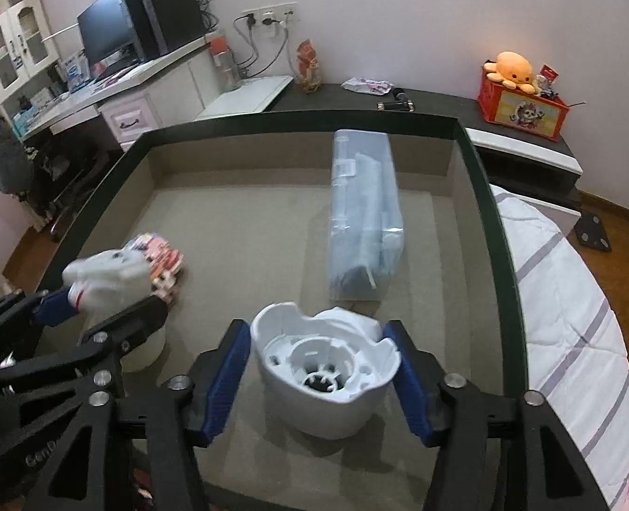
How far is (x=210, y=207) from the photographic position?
228 mm

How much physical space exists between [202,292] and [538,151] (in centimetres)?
107.0

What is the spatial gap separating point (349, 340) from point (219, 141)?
0.666 ft

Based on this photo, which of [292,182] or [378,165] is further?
[292,182]

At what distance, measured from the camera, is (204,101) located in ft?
3.389

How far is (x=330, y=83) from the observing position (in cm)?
110.2

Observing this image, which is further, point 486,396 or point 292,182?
point 292,182

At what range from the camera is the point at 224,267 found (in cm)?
19.0

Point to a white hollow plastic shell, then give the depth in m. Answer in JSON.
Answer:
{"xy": [324, 373], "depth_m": 0.100}

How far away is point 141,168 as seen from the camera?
9.22 inches

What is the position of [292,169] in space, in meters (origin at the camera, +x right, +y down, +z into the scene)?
(-0.019, -0.073, 0.238)

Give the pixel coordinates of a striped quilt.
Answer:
(563, 308)

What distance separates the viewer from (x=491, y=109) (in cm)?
78.8

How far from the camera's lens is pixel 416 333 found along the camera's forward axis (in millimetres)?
148

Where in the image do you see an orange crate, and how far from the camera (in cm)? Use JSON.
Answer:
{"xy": [526, 111], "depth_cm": 72.4}

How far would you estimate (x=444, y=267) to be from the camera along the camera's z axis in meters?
0.169

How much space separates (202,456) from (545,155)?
44.35 inches

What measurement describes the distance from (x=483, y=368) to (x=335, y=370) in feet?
0.233

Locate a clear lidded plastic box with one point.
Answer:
[364,214]

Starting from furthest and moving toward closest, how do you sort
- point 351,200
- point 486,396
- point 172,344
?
point 172,344, point 351,200, point 486,396

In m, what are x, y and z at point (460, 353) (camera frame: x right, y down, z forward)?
(0.078, 0.053, 0.135)
